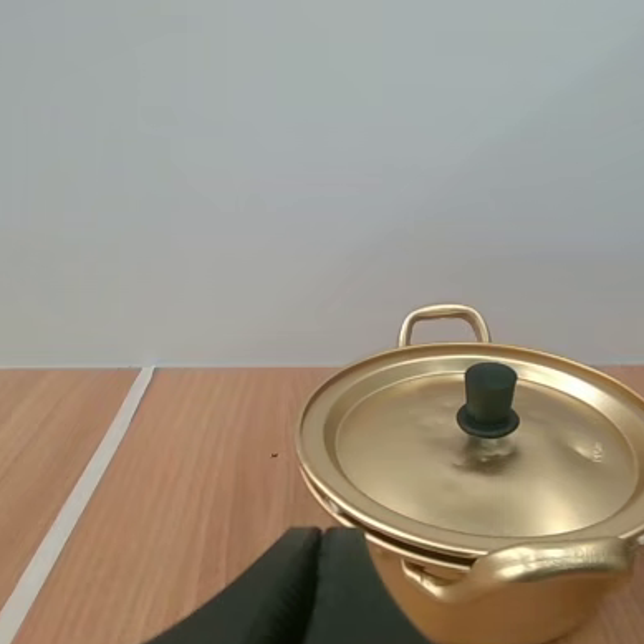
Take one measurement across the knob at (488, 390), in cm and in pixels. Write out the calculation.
Physical size ≈ 3.4 cm
Opposite edges: (488, 361), (488, 439)
Size in the image = 439 − 361 = 78 px
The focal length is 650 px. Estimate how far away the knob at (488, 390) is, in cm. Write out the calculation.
Distance from the camera = focal length × physical size ÷ size in the image = 650 × 3.4 ÷ 78 = 28.3 cm
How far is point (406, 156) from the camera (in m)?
0.419
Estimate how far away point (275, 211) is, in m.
0.433
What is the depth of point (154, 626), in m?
0.280
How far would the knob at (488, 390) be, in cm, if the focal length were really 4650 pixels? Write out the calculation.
Distance from the camera = focal length × physical size ÷ size in the image = 4650 × 3.4 ÷ 78 = 202.7 cm
